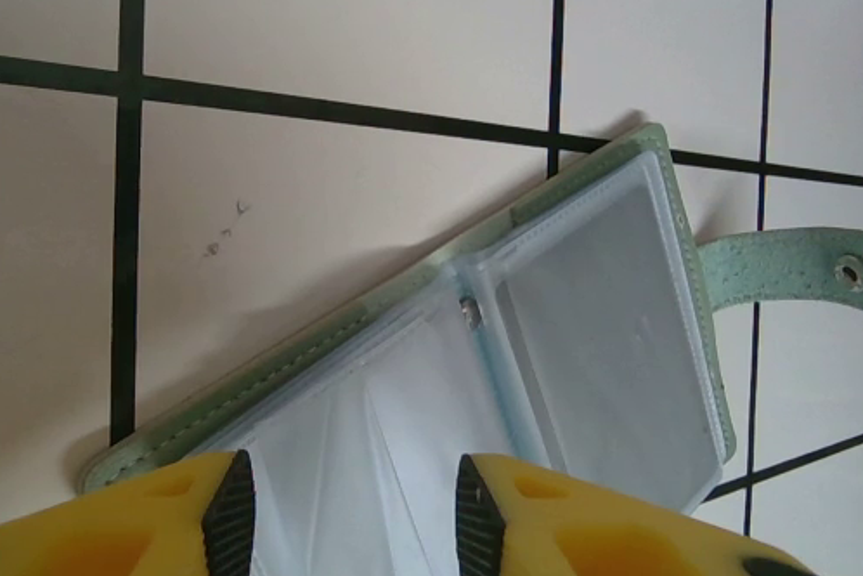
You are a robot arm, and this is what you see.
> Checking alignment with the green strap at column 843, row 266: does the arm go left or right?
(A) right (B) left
(A) right
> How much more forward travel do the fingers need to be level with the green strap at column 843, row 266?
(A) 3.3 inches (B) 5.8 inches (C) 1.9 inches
(A) 3.3 inches
